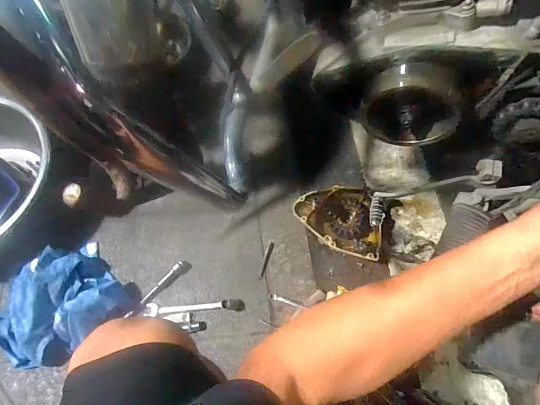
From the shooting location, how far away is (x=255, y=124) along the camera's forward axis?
0.830 meters

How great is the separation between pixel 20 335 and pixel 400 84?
757 mm

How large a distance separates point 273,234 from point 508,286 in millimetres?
507

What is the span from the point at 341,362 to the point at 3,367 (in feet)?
2.220

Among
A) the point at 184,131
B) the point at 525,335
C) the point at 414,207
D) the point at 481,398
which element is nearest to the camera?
the point at 525,335

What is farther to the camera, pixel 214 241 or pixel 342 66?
pixel 214 241

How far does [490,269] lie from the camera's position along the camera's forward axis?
27.2 cm

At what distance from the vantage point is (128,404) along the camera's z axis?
0.221 m

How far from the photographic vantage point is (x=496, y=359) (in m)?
0.367

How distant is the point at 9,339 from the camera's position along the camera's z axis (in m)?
0.562

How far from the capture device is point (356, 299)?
28.6 centimetres

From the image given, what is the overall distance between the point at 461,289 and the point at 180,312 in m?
0.532

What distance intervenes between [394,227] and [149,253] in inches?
22.04

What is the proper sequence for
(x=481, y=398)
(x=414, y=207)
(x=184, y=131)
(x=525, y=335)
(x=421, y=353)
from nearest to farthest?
1. (x=421, y=353)
2. (x=525, y=335)
3. (x=184, y=131)
4. (x=481, y=398)
5. (x=414, y=207)

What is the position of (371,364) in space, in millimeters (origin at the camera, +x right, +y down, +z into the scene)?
(84, 135, 271)

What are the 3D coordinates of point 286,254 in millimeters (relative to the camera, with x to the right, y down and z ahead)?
(36, 117, 725)

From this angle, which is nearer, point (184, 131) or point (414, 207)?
point (184, 131)

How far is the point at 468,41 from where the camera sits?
12.50 inches

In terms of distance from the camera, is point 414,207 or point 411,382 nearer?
point 411,382

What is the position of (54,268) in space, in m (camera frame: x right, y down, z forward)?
(-0.432, 0.133, 0.608)

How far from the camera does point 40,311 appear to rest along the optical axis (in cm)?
57.5

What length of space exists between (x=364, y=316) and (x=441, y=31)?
28.7 cm

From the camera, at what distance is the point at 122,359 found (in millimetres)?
233
